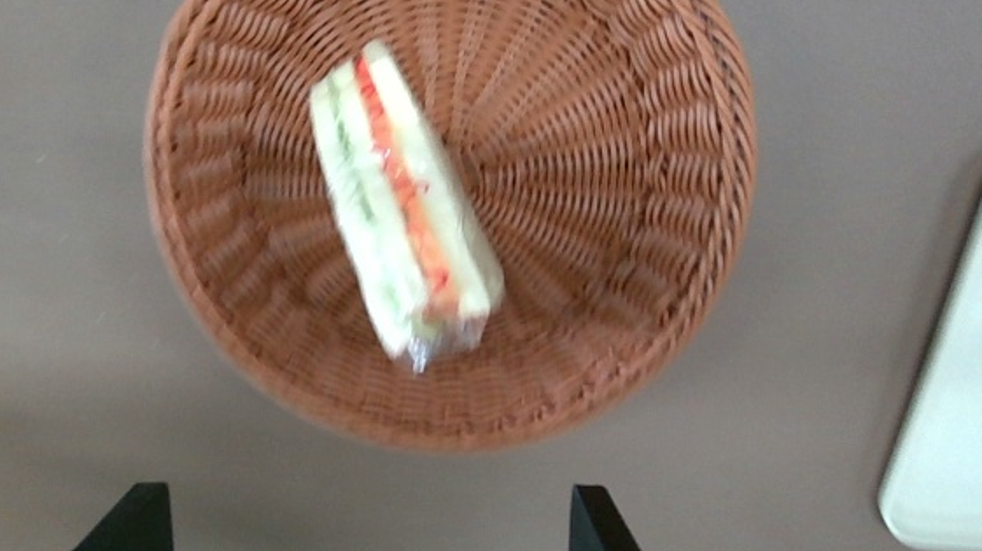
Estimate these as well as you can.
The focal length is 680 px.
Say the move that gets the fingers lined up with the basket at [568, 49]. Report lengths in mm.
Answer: right by 85 millimetres and up by 135 millimetres
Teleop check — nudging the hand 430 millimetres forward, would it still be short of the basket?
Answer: nope
